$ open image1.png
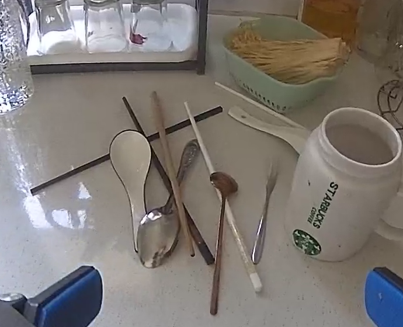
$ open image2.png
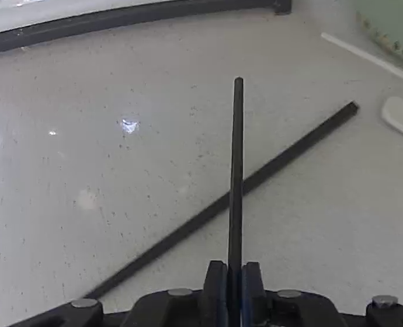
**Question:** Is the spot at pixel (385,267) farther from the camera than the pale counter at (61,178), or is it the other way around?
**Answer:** pale counter at (61,178)

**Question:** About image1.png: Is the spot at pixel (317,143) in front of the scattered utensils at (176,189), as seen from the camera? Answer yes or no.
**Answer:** Yes

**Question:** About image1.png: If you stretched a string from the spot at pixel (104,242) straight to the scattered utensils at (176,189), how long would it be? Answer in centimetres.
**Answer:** 8.8

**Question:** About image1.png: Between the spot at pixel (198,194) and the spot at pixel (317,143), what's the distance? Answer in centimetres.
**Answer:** 15.2

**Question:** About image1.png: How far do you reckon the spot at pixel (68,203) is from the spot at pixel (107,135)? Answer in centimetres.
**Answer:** 10.3

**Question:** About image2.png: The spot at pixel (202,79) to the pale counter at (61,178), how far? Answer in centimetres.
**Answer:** 9.1

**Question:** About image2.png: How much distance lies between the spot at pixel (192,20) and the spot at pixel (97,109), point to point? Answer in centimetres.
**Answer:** 7.9

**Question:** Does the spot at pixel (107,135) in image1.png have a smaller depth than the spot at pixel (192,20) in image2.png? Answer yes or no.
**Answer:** No

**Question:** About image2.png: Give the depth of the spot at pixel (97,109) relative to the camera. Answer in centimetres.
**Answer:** 23.0

